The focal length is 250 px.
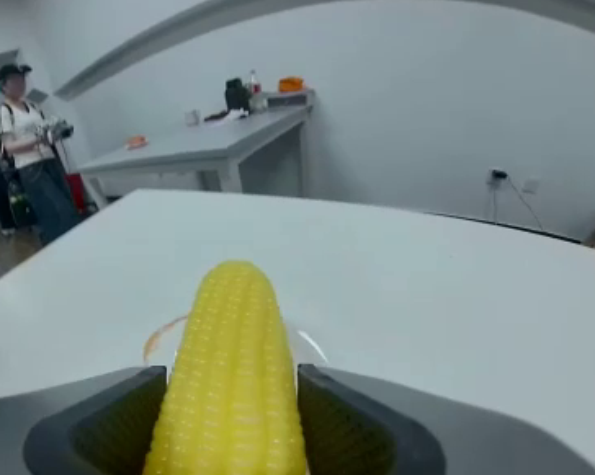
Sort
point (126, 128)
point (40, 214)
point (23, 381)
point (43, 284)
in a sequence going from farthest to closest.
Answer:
point (126, 128) → point (40, 214) → point (43, 284) → point (23, 381)

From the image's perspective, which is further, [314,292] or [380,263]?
[380,263]

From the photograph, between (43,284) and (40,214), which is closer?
(43,284)

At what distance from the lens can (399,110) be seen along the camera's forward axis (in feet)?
4.41

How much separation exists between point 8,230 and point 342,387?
4.47m

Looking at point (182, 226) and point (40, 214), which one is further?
point (40, 214)

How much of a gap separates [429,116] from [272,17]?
1.04 metres

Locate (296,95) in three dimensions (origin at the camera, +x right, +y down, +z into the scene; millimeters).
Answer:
(27, -840, 1381)

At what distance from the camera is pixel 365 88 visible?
1326mm

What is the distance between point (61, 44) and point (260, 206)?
2.93 meters

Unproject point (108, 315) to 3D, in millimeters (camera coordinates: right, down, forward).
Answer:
(-167, 73, 174)

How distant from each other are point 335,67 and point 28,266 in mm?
1602

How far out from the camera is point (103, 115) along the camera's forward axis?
1.83 metres

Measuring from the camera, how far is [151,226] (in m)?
0.31

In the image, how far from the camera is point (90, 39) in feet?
4.17

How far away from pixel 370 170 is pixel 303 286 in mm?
1544

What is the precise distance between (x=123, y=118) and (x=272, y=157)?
1540mm

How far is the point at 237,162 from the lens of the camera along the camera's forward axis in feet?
2.52

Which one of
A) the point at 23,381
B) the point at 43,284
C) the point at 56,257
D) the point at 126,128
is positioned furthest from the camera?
the point at 126,128

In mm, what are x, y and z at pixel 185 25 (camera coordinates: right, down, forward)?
(-658, -1468, 1263)

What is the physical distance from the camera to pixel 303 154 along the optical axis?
5.131 ft

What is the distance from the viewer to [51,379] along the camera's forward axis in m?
0.12

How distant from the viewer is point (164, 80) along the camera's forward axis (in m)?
1.53
